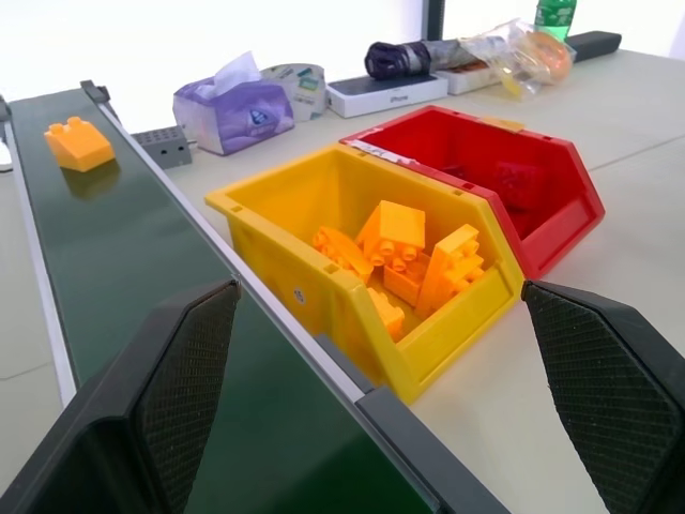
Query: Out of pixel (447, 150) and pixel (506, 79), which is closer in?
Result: Of pixel (506, 79) and pixel (447, 150), the one nearer the lens is pixel (447, 150).
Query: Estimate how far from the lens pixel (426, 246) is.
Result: The camera sees pixel (426, 246) at a depth of 11.5in.
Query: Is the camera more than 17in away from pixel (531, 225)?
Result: nope
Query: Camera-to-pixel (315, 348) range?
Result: From the viewpoint of this photo, pixel (315, 348) is 6.8in away.
